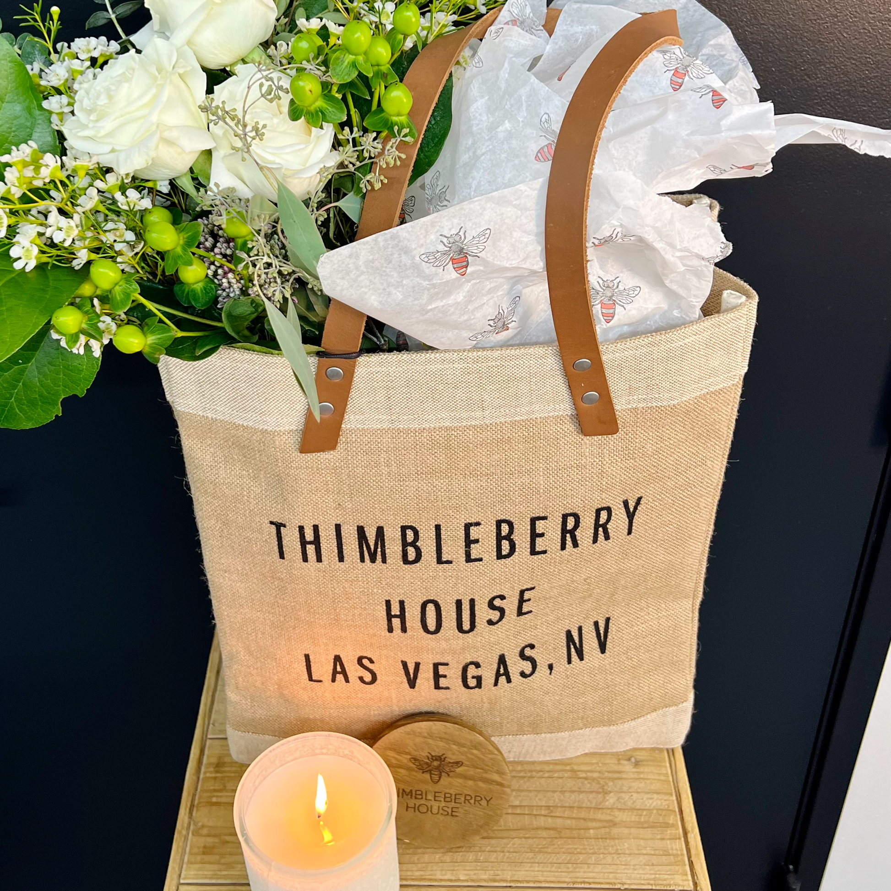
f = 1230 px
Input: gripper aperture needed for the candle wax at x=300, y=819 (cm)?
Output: About 7.9 centimetres across.
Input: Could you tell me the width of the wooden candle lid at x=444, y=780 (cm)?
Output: 8.4 centimetres, roughly.
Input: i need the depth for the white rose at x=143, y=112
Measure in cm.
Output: 56.3 centimetres.
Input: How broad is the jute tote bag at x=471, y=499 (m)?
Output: Close to 0.328 metres.
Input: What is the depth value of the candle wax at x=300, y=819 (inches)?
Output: It's about 27.7 inches away.
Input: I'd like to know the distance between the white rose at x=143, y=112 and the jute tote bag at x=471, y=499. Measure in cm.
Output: The distance is about 27.0 centimetres.
